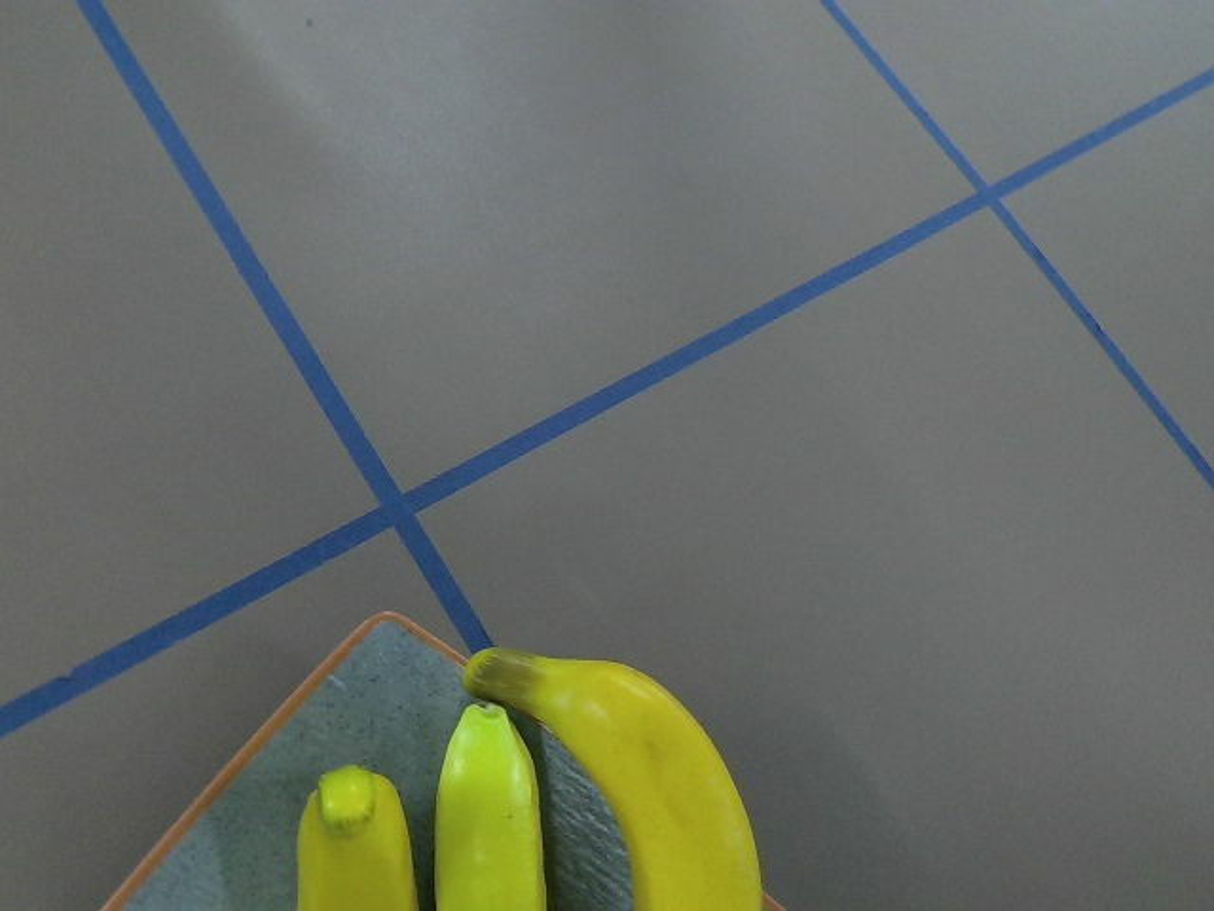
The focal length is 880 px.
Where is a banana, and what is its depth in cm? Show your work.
Position in the image: (486, 815)
Edge pixels: (437, 807), (537, 807)
Span in the image = 537 - 437 = 100 px
Physical span ≈ 3.1 cm
Distance = focal length · physical span / span in the image = 880 · 3.1 / 100 = 27.3 cm
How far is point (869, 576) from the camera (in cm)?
42.2
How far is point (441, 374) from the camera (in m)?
0.40
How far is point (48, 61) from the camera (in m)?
0.40
